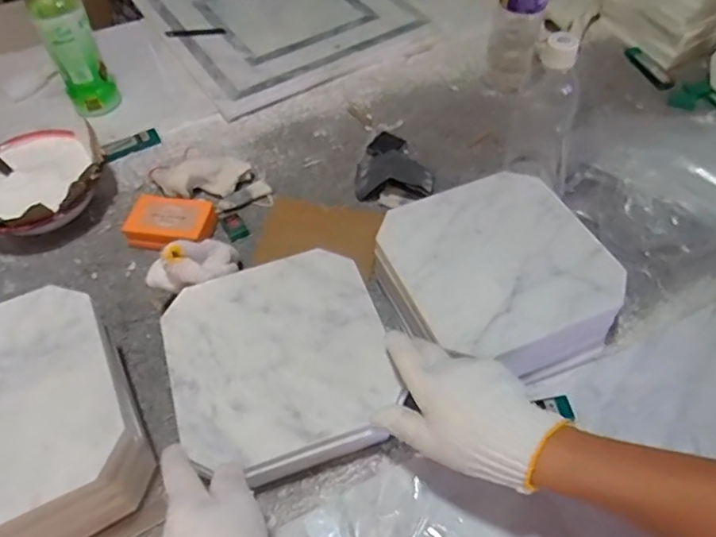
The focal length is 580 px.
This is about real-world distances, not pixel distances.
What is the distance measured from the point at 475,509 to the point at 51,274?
53.3 centimetres

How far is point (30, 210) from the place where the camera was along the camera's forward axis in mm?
645

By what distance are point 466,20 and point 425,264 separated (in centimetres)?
57.3

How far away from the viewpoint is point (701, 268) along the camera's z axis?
0.653 m

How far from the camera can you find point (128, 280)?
0.667m

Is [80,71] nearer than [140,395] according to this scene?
No

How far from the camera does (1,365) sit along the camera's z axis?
1.588 ft

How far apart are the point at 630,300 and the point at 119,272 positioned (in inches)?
22.70

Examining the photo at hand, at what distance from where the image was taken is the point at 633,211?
2.252ft

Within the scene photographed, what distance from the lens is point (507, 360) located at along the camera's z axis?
51.0 centimetres

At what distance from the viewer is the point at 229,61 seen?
90.6 centimetres

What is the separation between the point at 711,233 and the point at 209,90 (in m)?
0.699

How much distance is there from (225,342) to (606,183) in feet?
1.663

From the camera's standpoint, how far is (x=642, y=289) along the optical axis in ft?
2.085

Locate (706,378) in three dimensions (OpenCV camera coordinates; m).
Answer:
(0.343, 0.108, 0.570)

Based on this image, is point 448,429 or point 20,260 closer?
point 448,429

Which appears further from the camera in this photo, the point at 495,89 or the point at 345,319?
the point at 495,89

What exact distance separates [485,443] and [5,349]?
0.402 m

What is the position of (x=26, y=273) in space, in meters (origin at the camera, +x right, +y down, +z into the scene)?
(-0.390, 0.006, 0.680)

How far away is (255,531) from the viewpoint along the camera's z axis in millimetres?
392

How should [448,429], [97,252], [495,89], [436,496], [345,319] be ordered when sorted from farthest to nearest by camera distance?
[495,89]
[97,252]
[345,319]
[436,496]
[448,429]

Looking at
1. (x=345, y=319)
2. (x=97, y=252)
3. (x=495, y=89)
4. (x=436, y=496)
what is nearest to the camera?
(x=436, y=496)

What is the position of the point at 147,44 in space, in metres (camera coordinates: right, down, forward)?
(-0.348, -0.369, 0.956)
